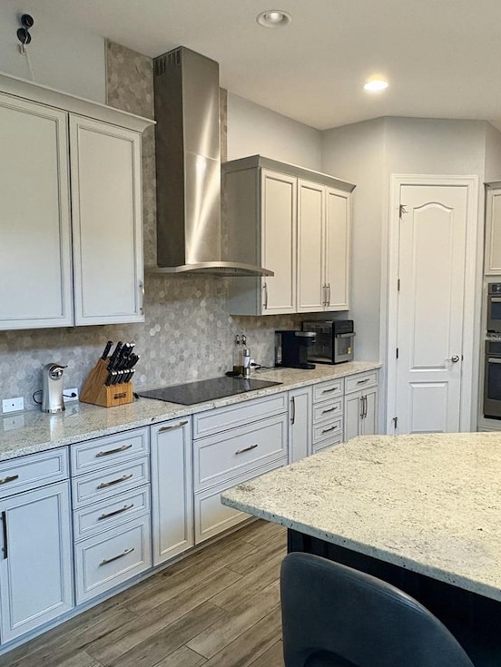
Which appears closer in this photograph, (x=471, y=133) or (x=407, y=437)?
(x=407, y=437)

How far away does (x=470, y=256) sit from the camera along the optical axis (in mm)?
4334

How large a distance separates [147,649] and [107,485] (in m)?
0.70

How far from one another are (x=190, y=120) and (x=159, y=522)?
233cm

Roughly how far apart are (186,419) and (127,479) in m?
0.45

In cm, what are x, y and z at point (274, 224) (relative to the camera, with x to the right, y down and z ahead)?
(17, -79, 370)

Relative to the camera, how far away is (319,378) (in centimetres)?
366

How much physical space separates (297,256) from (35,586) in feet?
9.02

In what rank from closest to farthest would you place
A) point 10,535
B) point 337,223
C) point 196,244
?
point 10,535 → point 196,244 → point 337,223

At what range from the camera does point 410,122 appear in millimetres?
4256

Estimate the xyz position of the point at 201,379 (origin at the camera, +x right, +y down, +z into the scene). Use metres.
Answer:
(-0.35, 0.33, 3.57)

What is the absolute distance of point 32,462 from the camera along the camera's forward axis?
2.06 metres

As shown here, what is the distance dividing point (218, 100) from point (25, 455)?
2.44 metres

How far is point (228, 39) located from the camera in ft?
9.54

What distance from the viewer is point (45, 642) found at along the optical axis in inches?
84.6

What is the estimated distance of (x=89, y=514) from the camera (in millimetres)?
2286

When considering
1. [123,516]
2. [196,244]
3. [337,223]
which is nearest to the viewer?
[123,516]

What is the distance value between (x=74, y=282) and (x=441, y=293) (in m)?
3.13

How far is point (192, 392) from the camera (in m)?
3.11

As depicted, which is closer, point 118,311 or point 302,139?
point 118,311

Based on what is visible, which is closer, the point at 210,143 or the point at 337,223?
the point at 210,143

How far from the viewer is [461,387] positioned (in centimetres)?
443

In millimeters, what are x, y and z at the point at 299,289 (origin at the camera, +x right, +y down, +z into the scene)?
(377, -338, 3953)
